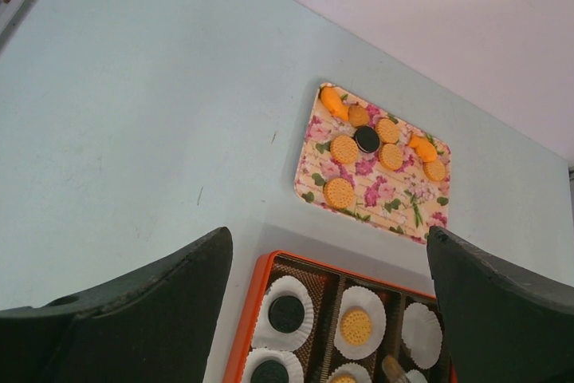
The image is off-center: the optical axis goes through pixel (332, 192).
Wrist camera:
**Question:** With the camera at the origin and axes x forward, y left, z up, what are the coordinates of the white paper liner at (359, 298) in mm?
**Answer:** 498, -39, -154

